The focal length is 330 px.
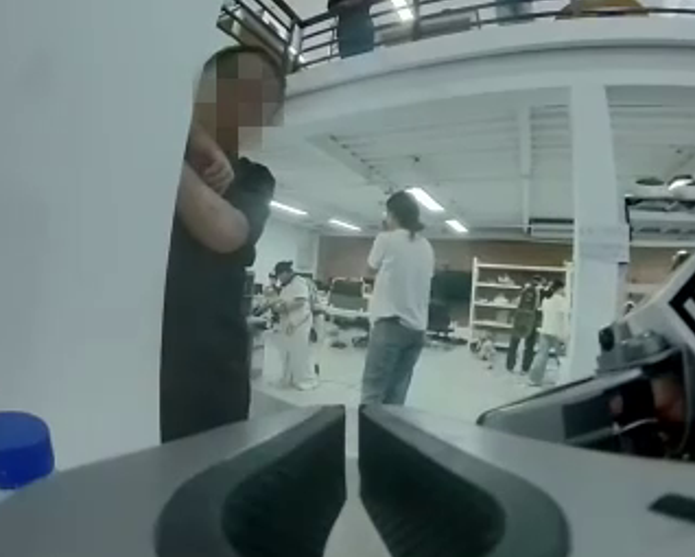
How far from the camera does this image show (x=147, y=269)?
17.70 inches

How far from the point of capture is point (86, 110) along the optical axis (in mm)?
319

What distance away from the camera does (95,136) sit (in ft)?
1.114

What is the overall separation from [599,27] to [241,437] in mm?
3021

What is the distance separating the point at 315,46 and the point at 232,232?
127.52 inches

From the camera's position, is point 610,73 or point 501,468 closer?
point 501,468

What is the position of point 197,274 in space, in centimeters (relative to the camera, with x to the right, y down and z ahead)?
(-30.1, -0.5, 62.9)

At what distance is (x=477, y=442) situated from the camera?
0.252ft

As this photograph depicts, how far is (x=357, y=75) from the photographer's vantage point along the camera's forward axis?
8.632 ft

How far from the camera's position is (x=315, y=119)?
2.986 meters

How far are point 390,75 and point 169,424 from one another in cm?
297.1

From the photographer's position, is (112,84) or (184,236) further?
(184,236)

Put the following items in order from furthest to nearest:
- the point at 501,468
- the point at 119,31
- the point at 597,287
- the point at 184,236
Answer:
the point at 597,287 > the point at 184,236 > the point at 119,31 > the point at 501,468

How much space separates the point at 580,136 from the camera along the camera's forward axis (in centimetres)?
175.4

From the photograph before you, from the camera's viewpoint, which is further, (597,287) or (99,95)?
(597,287)

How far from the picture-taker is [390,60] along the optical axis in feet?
8.103

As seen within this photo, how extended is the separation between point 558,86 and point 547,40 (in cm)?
37.4

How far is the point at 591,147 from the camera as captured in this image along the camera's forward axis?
1712mm

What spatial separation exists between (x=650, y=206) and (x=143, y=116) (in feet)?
8.887

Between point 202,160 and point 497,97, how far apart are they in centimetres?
250.2

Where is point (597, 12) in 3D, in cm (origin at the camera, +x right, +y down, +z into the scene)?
(209.0, -215.7, 175.8)

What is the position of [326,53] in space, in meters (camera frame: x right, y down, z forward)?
(-0.232, -2.349, 2.948)

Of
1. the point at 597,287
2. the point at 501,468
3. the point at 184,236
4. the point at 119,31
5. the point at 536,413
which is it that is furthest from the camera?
the point at 597,287
